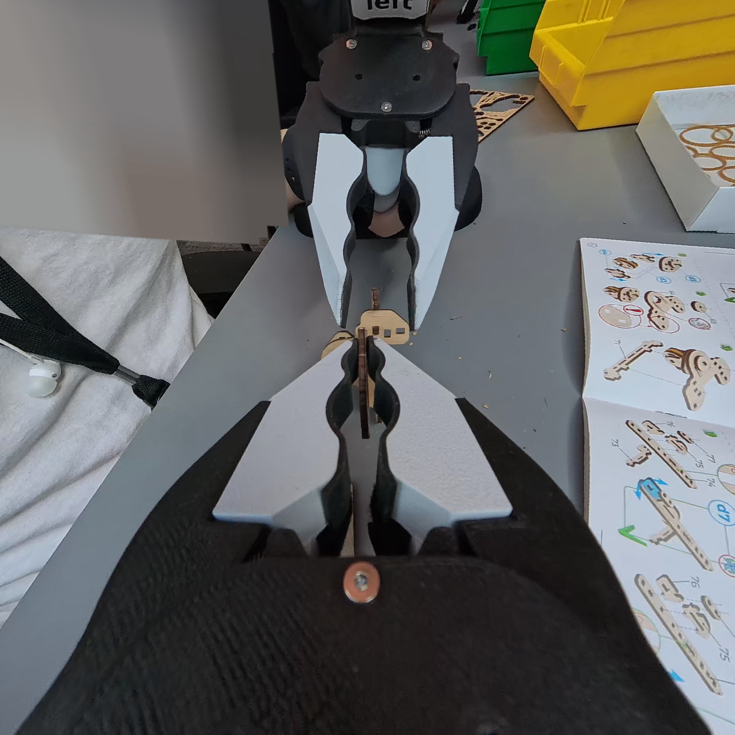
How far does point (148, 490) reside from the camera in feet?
0.592

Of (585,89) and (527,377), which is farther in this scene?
(585,89)

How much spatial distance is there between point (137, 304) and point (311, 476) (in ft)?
0.744

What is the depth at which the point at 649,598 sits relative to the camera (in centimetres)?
12.3

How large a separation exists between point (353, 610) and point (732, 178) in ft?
1.416

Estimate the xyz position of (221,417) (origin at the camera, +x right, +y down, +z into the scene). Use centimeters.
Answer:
(-9.6, 3.3, 20.2)

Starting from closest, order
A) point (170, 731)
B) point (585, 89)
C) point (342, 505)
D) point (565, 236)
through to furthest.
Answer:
point (170, 731), point (342, 505), point (565, 236), point (585, 89)

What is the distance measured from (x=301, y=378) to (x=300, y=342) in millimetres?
129

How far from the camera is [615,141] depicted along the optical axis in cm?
32.9

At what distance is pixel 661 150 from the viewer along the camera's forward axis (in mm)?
281

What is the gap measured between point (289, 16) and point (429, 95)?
2.800 ft

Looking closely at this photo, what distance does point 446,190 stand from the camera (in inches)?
6.28

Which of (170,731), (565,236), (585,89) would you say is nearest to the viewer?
(170,731)

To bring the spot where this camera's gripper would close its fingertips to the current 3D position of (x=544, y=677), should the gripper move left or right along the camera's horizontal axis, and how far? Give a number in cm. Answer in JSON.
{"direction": "right", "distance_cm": 2.5}

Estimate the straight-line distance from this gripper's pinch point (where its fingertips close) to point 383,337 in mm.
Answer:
12

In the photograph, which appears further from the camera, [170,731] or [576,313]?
[576,313]

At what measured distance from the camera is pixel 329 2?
0.953 feet

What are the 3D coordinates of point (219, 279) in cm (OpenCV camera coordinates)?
(-22.2, -13.2, 46.2)

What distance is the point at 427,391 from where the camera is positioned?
0.328 ft

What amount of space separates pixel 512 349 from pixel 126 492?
0.252 metres

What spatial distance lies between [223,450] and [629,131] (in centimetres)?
49.8

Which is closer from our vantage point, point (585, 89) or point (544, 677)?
point (544, 677)

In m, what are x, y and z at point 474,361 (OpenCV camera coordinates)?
(0.069, -0.004, 0.200)

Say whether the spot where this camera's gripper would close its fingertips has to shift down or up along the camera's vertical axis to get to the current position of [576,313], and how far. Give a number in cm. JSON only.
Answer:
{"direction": "up", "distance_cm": 2.3}

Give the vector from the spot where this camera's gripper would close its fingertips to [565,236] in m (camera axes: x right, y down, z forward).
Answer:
(0.166, -0.096, 0.103)

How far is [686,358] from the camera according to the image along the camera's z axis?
170 mm

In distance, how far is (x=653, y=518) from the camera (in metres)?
0.136
